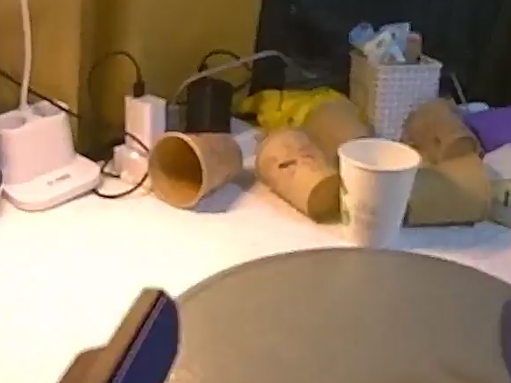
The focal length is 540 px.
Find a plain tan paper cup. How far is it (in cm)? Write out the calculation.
Position in the image: (189, 167)
Opposite edges: (149, 170), (240, 170)
Size in pixels = 240 − 149 = 91 px
True size ≈ 9.3 cm
Distance from the camera = focal length × true size ÷ size in pixels = 540 × 9.3 ÷ 91 = 55.2 cm
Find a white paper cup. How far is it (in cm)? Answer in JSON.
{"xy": [374, 167], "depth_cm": 43.7}
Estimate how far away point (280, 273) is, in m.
0.42
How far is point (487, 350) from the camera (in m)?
0.35
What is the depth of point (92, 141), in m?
0.56
